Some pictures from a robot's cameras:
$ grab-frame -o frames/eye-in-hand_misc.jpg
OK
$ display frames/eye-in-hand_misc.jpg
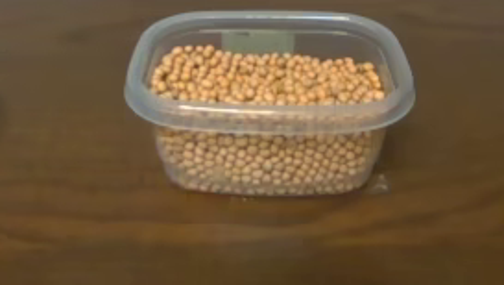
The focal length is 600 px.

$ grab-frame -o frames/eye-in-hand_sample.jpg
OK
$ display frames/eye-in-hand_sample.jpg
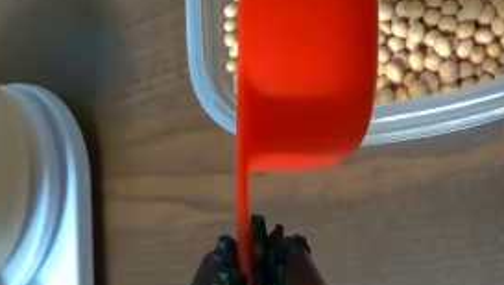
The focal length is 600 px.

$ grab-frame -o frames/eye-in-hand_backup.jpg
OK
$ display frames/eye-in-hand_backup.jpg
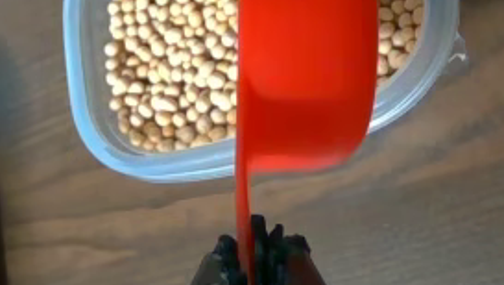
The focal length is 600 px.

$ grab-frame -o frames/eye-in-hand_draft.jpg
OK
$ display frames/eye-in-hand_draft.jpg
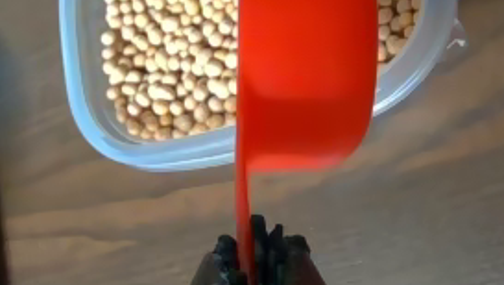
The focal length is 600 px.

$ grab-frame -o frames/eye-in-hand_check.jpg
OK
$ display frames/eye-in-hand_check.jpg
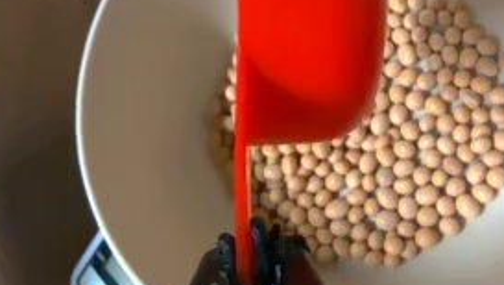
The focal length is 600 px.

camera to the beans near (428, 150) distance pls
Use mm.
213 mm
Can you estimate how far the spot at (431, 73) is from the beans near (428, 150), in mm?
29 mm
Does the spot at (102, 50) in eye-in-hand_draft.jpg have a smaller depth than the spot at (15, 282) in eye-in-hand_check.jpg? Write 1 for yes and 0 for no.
1
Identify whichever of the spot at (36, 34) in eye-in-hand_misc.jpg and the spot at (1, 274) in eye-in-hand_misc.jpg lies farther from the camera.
The spot at (36, 34) in eye-in-hand_misc.jpg
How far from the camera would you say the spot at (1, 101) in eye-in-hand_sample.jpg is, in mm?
350 mm
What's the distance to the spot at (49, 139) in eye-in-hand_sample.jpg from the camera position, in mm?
363 mm
